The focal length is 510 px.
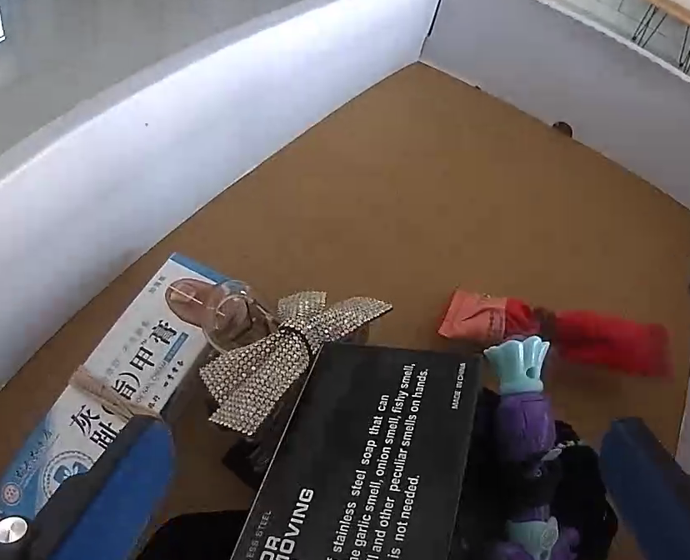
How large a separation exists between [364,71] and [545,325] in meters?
0.248

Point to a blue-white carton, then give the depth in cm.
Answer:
(121, 389), 19.8 cm

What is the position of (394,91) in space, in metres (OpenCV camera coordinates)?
(0.041, -0.161, 0.419)

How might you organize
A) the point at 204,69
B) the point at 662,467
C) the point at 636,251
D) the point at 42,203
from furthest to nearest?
the point at 636,251 → the point at 204,69 → the point at 42,203 → the point at 662,467

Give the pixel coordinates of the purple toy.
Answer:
[529, 531]

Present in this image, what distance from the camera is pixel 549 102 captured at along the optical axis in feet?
1.363

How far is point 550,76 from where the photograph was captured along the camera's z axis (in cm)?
40.0

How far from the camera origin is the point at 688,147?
36.1cm

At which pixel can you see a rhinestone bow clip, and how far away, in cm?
[287, 356], 20.2 cm

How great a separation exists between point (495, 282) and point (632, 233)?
146mm

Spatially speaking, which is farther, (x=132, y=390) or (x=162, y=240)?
(x=162, y=240)

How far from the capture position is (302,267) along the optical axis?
11.34 inches

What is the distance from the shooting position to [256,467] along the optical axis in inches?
7.78

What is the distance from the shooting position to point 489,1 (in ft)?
1.273

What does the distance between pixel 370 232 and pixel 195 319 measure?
0.129 m

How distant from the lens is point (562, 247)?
1.091ft

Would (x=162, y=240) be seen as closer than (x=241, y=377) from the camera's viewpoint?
No

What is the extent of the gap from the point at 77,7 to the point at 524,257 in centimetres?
236.8

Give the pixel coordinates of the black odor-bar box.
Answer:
(362, 489)

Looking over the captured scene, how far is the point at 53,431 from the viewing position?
0.179 metres

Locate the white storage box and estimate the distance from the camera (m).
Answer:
(146, 131), 0.221 m

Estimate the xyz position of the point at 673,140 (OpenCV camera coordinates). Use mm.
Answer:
(281, -120, 367)
